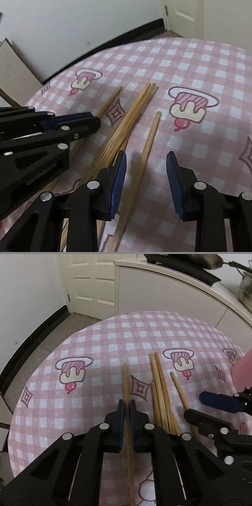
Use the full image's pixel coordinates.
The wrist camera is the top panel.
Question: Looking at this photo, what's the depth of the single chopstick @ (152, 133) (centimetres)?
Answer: 14.7 cm.

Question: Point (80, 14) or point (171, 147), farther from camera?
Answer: Point (80, 14).

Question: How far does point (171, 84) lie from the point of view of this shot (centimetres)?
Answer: 16.8 cm.

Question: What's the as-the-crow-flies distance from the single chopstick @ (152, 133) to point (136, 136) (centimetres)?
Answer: 1.6 cm.

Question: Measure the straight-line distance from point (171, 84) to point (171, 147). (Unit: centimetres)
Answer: 7.4 cm.

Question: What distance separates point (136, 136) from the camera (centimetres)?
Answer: 15.2 cm.

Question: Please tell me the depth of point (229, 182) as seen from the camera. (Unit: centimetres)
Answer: 10.5 cm.

